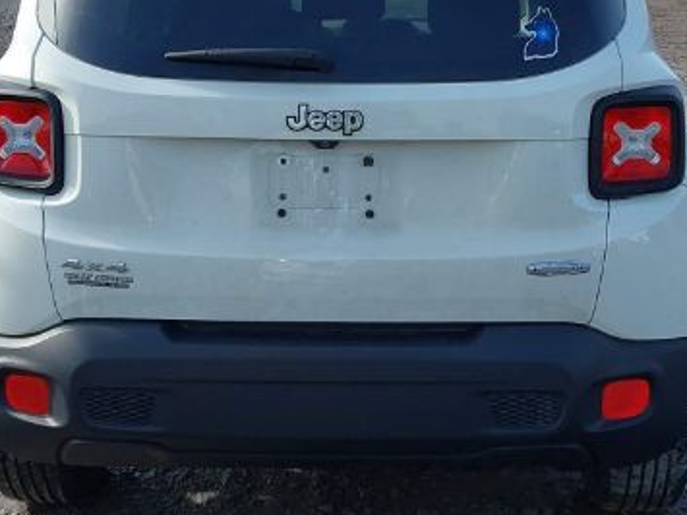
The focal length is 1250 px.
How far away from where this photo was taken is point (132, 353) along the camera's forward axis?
9.75 feet

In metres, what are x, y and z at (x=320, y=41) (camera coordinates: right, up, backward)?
(-0.06, 0.52, -3.01)

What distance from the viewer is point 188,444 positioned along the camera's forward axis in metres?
3.03

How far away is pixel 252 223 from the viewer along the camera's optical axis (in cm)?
297

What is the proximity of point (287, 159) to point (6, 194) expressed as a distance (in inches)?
27.8

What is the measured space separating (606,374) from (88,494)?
5.48 feet

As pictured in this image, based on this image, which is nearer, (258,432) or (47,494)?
(258,432)

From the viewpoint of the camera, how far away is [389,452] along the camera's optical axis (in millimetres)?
3021

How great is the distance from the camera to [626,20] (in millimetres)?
3085

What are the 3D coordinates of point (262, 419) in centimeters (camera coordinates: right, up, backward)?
(-19, -38, -298)

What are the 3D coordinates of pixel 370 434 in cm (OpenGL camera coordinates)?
(7, -42, -298)

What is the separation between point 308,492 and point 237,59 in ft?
5.10

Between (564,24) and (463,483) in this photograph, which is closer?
(564,24)

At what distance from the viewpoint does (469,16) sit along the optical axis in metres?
3.06

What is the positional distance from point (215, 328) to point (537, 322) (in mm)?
771

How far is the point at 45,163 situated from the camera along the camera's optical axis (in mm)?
3031

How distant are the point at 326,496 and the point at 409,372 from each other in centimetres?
109

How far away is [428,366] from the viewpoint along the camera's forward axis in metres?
2.94

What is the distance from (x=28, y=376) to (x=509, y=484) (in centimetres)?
165

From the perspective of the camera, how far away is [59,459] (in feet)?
10.4

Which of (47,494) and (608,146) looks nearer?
(608,146)
